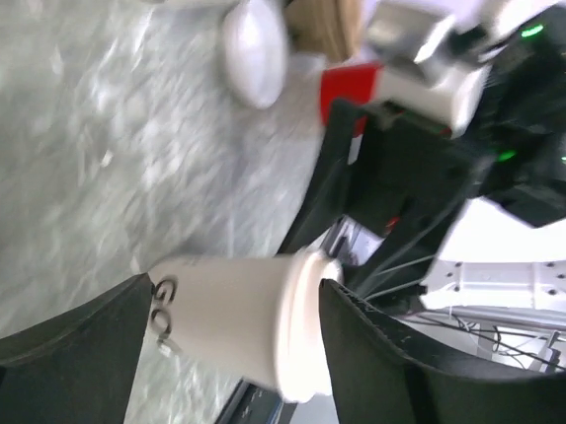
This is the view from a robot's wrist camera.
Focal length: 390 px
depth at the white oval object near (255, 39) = 0.361 metres
